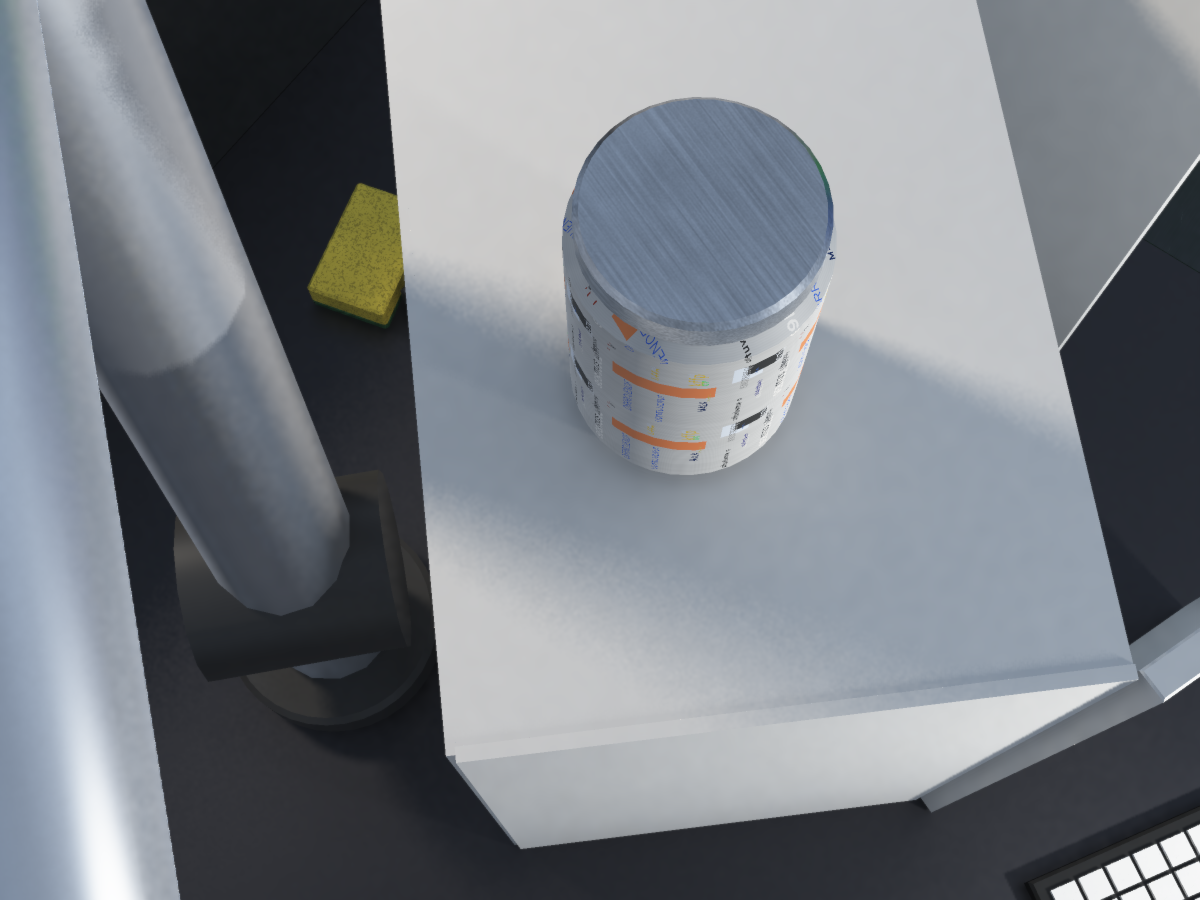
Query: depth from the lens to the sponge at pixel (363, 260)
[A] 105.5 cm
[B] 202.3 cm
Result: A
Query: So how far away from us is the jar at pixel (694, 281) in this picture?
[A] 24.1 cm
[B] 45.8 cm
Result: B
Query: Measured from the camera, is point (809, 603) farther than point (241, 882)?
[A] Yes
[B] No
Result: B
